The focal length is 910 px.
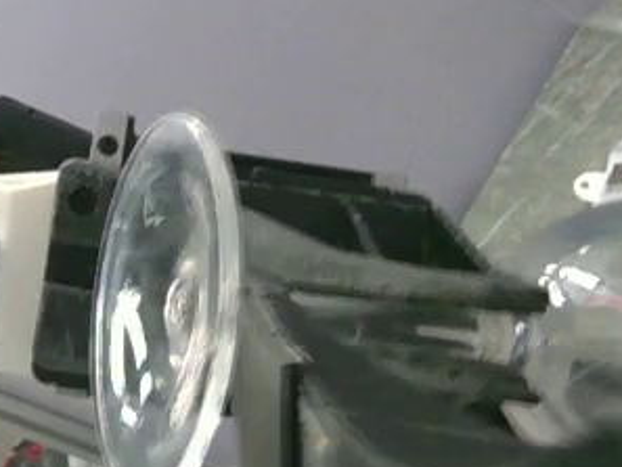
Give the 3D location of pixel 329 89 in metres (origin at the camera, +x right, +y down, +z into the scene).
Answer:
(0.014, -0.134, 0.854)

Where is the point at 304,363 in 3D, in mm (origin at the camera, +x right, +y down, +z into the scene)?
(-1, 13, 98)

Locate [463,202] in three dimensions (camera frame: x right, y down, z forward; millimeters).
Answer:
(141, -32, 921)

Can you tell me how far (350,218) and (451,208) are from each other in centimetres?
68.7

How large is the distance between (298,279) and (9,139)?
0.522 ft

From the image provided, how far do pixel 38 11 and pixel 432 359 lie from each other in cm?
67.7

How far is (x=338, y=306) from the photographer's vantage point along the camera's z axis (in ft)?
0.635

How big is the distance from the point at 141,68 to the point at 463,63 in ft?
0.986

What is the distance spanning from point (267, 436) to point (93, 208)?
0.458 feet

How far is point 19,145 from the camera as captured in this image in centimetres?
31.1

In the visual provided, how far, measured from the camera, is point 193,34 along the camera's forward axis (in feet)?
2.647

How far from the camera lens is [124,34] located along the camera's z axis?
0.793m

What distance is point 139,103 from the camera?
0.813 meters

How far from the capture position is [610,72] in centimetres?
81.4

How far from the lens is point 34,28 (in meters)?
0.773

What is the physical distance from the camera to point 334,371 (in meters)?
0.098

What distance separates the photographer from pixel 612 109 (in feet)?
2.605
